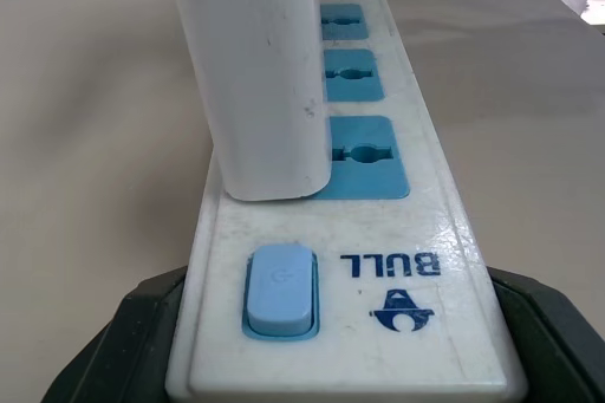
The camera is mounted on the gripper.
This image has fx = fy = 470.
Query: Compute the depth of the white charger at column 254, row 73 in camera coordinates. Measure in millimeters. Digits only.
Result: 80
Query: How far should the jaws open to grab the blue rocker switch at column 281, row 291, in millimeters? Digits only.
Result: 13
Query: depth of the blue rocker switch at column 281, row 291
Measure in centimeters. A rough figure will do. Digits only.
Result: 8
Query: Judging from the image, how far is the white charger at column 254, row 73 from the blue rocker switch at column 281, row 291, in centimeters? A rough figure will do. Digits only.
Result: 4
